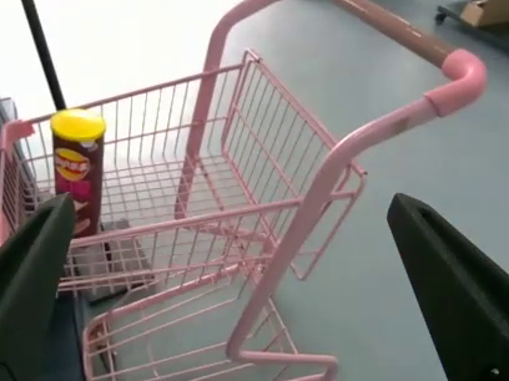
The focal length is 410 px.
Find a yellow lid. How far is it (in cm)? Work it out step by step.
Location: (76, 123)
Edge pixels: (51, 125), (105, 125)
Span in the image = 105 − 51 = 54 px
Real span ≈ 6.5 cm
Depth = focal length × real span / span in the image = 410 × 6.5 / 54 = 49.4 cm
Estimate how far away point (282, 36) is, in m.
2.631
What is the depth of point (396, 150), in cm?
183.2
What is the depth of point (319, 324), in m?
1.291
